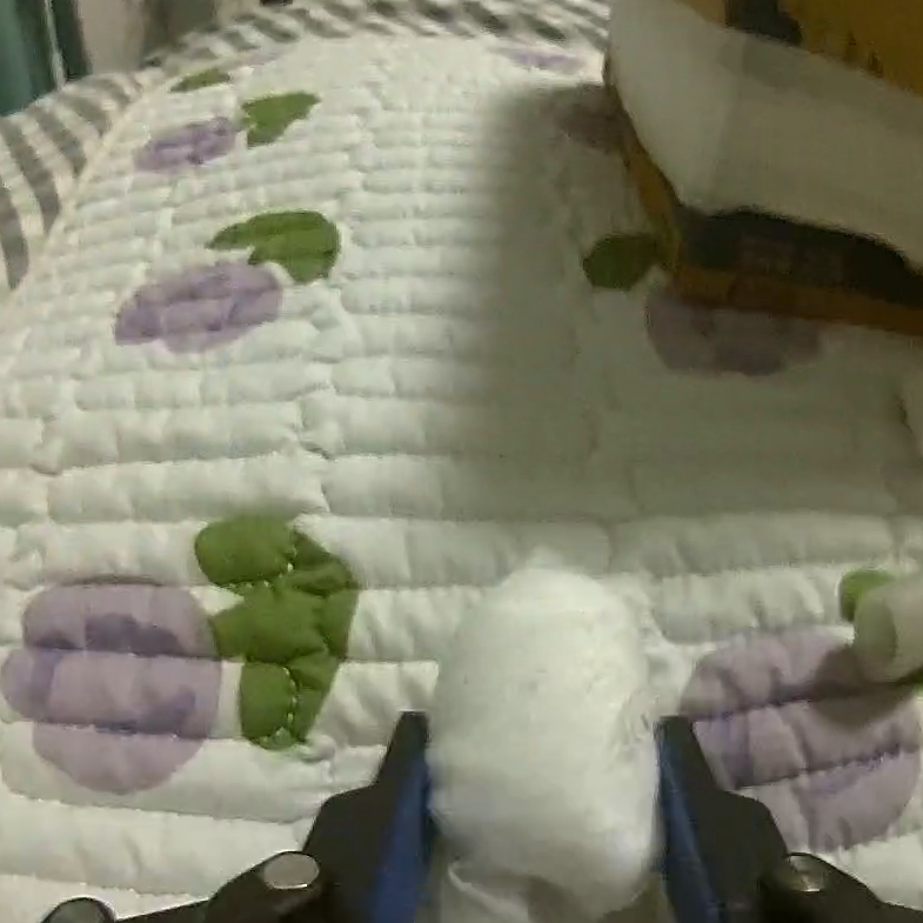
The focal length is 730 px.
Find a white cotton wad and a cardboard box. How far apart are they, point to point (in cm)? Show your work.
White cotton wad: at (543, 757), depth ≈ 9.4 cm
Cardboard box: at (876, 115), depth ≈ 12.1 cm
Difference across the image ≈ 13.9 cm
Depth difference = 12.1 − 9.4 = 2.7 cm
Distance = √(difference across the image² + depth difference²) = √(13.9² + 2.7²) = 14.2 cm
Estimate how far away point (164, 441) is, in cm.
13.9
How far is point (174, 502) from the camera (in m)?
0.131
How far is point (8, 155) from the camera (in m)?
0.214
